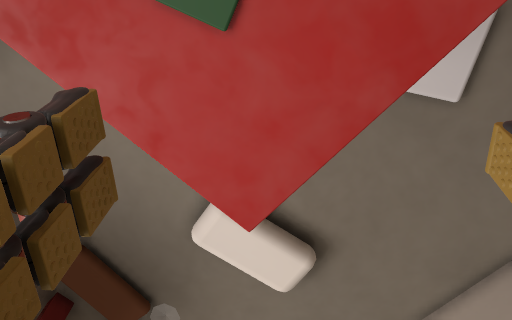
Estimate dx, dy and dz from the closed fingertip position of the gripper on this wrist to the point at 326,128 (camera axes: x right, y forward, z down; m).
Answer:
(0.044, 0.214, -0.020)

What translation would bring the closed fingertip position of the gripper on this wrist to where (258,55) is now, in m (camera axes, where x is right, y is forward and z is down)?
(-0.011, 0.192, -0.074)

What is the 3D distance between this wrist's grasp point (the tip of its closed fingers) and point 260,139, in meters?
0.22

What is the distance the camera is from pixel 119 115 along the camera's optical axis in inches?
15.38

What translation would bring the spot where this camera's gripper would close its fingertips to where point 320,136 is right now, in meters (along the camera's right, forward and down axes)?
(0.039, 0.218, -0.014)

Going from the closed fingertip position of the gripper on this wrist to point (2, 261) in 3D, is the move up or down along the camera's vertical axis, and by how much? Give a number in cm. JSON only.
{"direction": "down", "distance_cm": 3.1}

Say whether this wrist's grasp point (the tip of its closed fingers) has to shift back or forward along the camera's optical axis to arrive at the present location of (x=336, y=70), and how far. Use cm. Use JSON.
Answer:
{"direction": "forward", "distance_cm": 19.3}

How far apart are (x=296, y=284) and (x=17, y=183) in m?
0.96

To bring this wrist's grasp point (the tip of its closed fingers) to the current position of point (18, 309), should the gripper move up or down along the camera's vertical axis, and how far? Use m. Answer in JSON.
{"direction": "down", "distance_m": 0.043}

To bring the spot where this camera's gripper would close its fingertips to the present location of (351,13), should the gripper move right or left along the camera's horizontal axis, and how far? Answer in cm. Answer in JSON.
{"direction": "right", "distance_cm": 5.6}

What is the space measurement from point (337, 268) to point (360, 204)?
0.17 metres

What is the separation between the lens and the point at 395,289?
107.7 cm

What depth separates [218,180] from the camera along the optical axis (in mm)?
411

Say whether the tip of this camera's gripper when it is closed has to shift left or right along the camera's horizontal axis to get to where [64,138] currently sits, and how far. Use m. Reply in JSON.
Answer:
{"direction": "left", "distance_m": 0.070}

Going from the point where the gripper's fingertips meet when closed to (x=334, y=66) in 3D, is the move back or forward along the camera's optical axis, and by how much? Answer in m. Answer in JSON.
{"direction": "forward", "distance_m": 0.192}

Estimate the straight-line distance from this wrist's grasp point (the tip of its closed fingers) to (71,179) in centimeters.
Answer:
7.5

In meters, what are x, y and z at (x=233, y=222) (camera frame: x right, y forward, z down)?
(-0.045, 0.958, 0.125)

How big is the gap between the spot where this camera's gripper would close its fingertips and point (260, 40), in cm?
20.5

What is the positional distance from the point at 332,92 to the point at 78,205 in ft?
0.83

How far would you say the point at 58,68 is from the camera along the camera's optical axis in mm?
377
